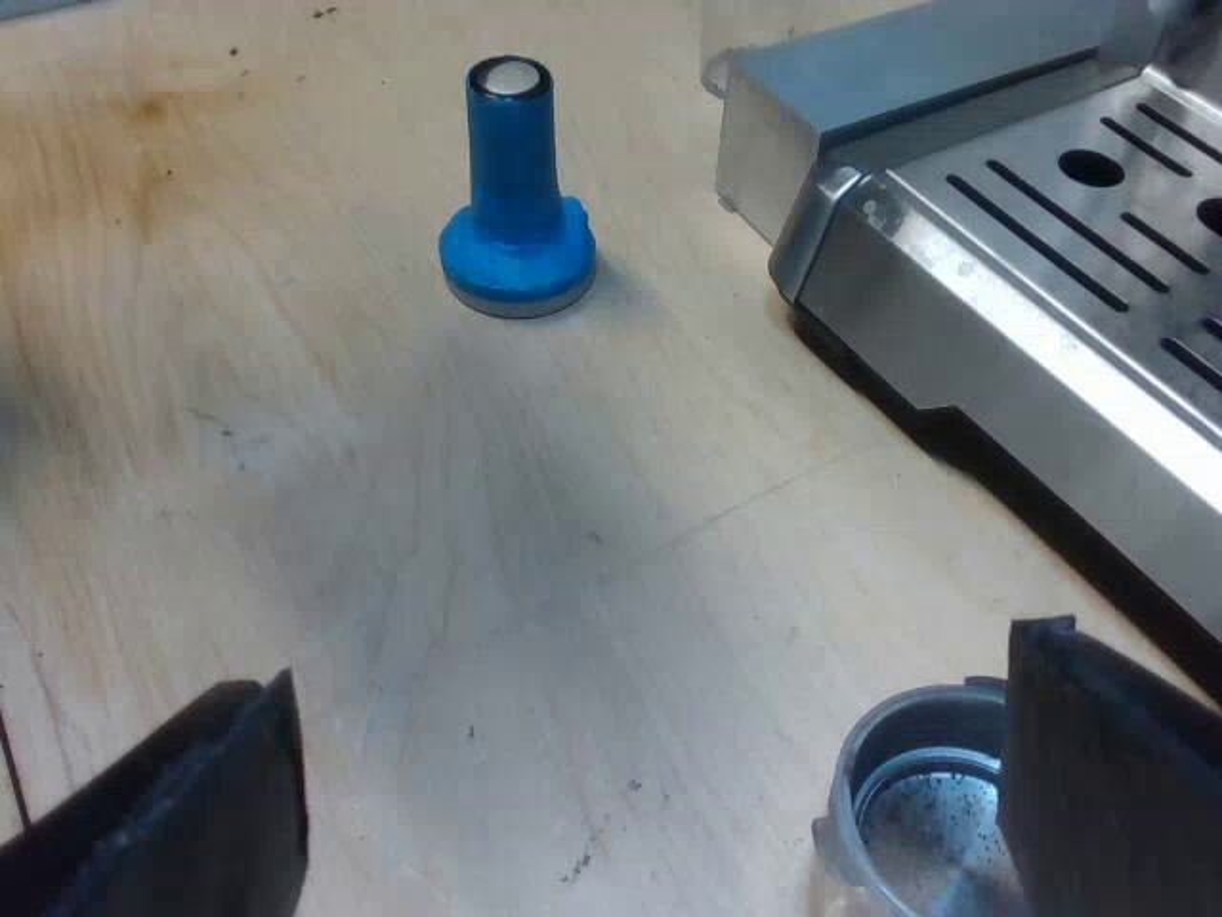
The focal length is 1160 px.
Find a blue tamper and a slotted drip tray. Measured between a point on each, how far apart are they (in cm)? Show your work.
Blue tamper: at (518, 193), depth: about 35.4 cm
Slotted drip tray: at (1070, 251), depth: about 31.4 cm
Difference in the image plane: about 15.4 cm
Depth difference = 35.4 - 31.4 = 4.0 cm
Straight-line distance = sqrt(difference in the image plane^2 + depth difference^2) = sqrt(15.4^2 + 4.0^2) = 15.9 cm
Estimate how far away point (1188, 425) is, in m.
0.274
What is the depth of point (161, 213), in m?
0.401
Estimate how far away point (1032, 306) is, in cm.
30.0
